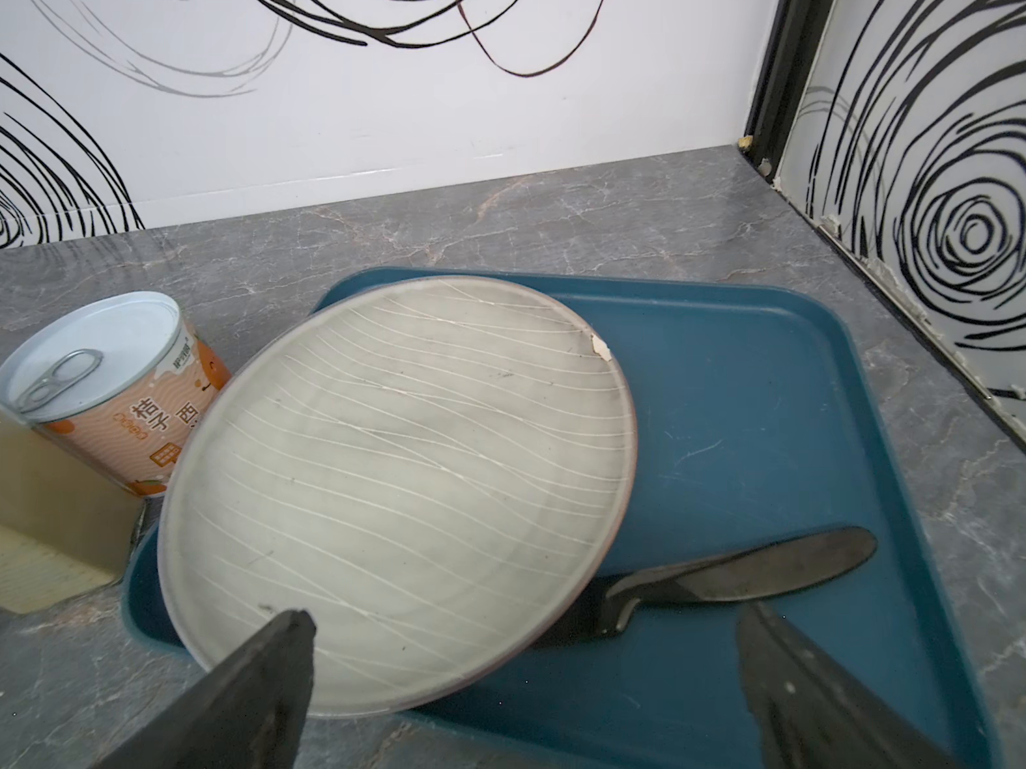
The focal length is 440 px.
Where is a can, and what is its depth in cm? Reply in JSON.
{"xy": [128, 377], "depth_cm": 18.4}
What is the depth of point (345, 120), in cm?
39.5
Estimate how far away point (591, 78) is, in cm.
38.8
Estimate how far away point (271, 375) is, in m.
0.233
